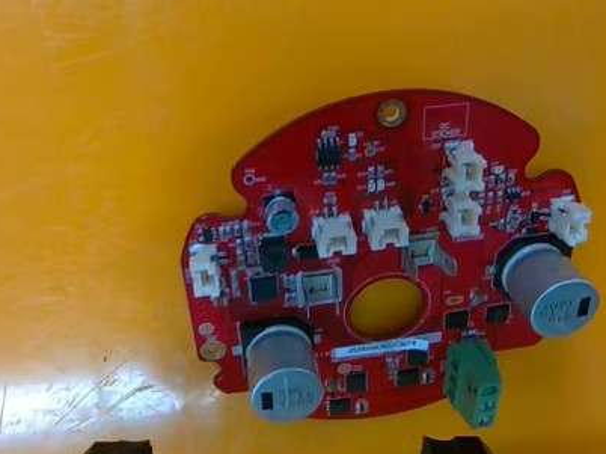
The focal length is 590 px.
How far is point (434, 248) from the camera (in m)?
0.13
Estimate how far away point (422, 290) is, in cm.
14.1
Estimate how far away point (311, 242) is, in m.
0.13
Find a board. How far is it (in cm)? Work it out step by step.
Pixel: (388, 263)
Edges: (183, 251), (572, 263)
Apparent size = √((572 − 183)² + (263 − 251)²) = 389 px
Actual size ≈ 8.6 cm
Depth = focal length × actual size ÷ apparent size = 590 × 8.6 ÷ 389 = 13.0 cm
